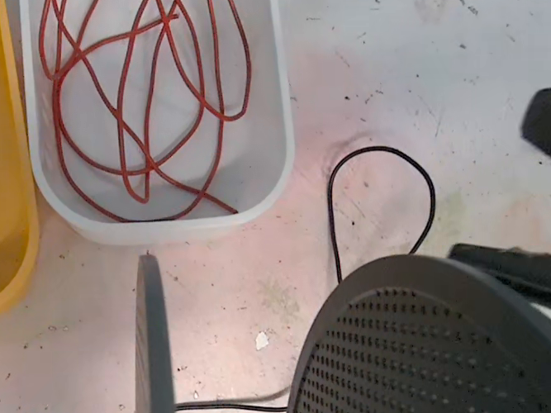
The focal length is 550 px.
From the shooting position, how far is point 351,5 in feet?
1.655

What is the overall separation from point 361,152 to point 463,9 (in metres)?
0.150

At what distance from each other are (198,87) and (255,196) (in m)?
0.097

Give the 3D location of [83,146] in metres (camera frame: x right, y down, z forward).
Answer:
(-0.142, -0.040, 0.401)

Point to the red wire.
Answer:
[145,45]

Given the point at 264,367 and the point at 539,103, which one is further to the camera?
the point at 264,367

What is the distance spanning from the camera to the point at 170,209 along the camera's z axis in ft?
1.323

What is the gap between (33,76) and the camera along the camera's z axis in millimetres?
341

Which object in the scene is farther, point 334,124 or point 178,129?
point 334,124

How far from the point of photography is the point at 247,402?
0.376 m

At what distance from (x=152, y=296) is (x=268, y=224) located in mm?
321

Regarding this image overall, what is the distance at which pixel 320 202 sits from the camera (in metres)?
0.441

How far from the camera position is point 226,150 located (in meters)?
0.430

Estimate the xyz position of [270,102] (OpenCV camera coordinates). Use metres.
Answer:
(-0.008, -0.061, 0.403)

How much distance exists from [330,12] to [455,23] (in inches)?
4.08

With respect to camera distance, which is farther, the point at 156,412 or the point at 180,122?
the point at 180,122

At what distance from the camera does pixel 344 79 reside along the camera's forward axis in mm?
481

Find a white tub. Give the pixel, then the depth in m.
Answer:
[276,53], 0.394 m

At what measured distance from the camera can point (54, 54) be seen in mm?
408
